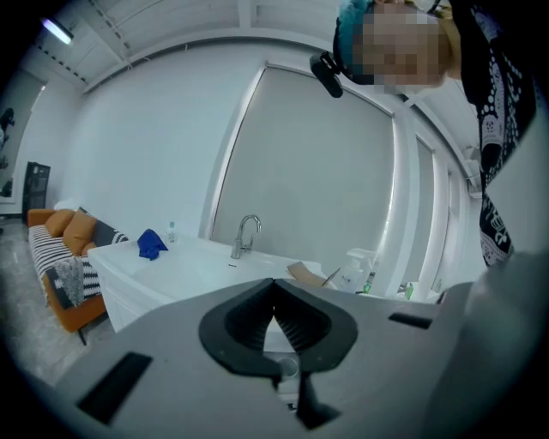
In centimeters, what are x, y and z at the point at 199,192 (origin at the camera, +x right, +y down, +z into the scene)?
(-44.5, -15.0, 71.9)

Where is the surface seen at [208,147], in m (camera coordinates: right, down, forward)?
(-0.404, -0.440, 0.715)

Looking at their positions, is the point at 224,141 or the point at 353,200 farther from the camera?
the point at 353,200

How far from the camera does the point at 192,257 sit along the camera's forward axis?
0.572 m

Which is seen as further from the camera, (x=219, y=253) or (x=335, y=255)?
(x=335, y=255)

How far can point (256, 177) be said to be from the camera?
917 mm

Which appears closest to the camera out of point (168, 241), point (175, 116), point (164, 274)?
point (164, 274)

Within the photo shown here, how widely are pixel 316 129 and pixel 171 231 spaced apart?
128.7 cm

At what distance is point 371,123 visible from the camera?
3.262 feet

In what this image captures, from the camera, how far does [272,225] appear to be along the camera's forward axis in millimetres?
938

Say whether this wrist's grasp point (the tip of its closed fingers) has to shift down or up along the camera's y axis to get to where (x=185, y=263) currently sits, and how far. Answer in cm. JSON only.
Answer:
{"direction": "down", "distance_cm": 15.7}

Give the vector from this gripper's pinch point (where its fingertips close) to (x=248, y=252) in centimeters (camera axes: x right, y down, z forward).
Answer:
(-14.5, 14.7, 59.6)

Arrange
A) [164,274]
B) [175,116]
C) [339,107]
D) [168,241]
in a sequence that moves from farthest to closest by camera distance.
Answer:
1. [339,107]
2. [175,116]
3. [168,241]
4. [164,274]

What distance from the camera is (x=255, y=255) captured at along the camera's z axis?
0.729 m

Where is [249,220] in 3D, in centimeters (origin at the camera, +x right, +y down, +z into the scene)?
(-16.9, 2.7, 92.1)

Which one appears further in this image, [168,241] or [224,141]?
[224,141]

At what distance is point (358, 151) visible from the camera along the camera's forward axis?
986 millimetres

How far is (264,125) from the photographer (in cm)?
90.9

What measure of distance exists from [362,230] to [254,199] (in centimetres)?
97.5

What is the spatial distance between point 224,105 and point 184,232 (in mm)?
912

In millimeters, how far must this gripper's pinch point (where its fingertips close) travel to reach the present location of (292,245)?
875

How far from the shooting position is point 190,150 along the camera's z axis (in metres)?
0.705

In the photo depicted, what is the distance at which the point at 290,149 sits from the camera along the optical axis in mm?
930

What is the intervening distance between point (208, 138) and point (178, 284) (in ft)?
2.721

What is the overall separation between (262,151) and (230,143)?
9.71 inches

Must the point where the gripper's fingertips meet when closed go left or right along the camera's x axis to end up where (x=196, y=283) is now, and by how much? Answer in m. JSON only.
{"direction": "left", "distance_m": 0.284}

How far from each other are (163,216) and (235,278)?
25.23 inches
